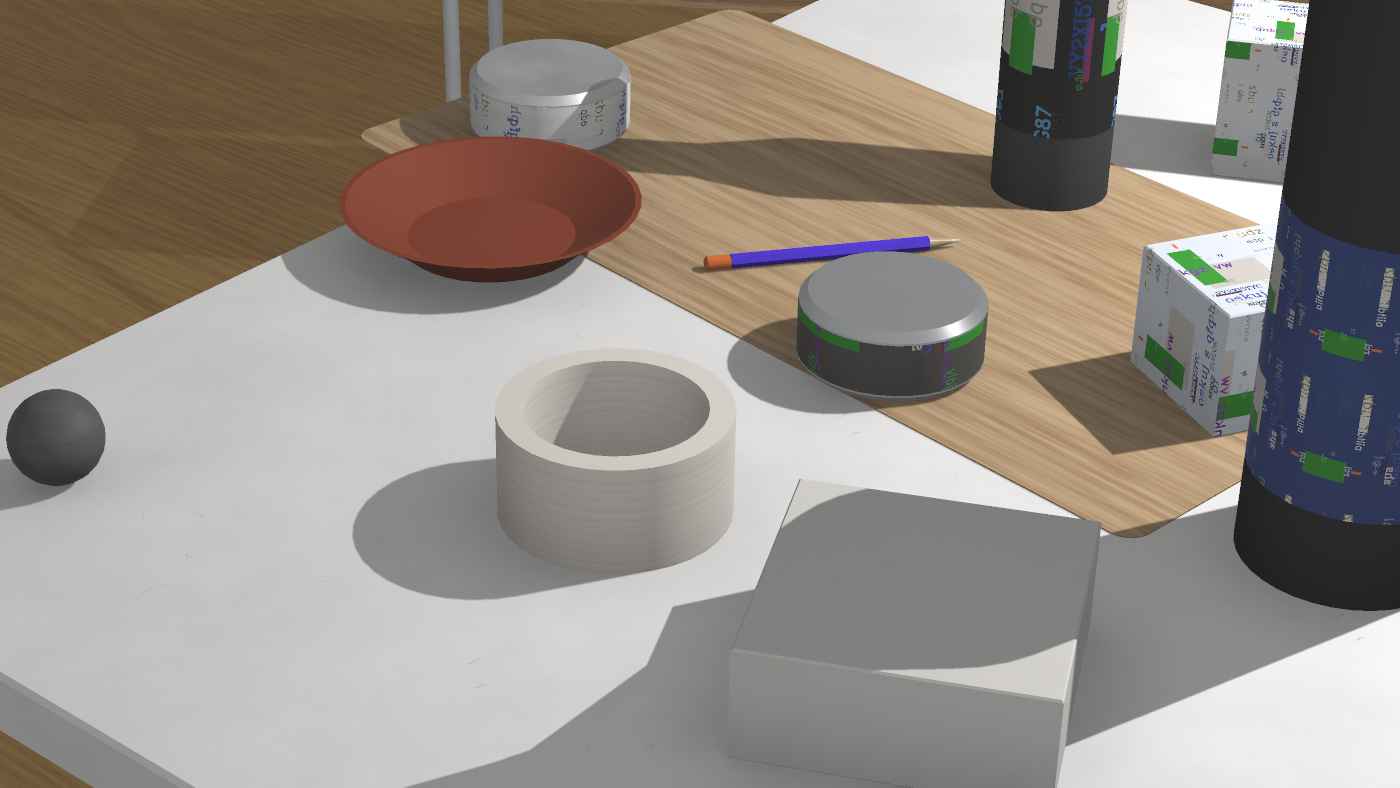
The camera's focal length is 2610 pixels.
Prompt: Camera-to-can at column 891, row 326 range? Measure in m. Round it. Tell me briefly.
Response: I'd say 1.1 m.

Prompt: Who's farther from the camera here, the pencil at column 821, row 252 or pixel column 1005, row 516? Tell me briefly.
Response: It would be the pencil at column 821, row 252.

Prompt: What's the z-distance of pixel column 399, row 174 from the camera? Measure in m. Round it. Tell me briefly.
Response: 1.3 m from the camera.

